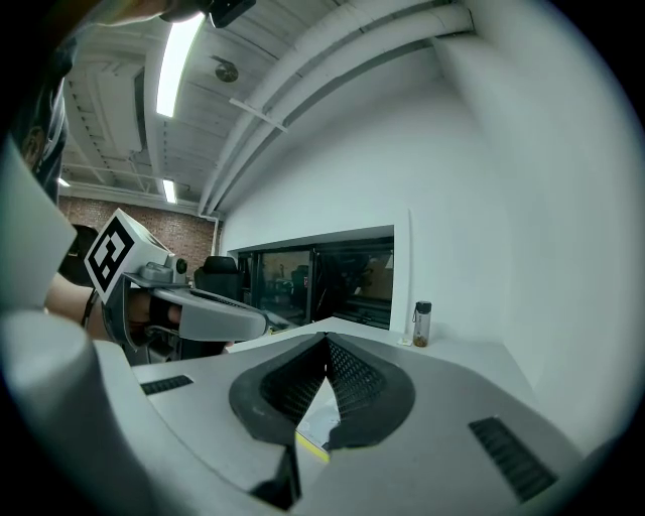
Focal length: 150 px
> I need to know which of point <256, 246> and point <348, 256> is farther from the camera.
Point <256, 246>.
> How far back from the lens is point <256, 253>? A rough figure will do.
2.7m.
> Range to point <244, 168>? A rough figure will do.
2.1m.
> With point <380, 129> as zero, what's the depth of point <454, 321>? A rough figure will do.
-0.3m.
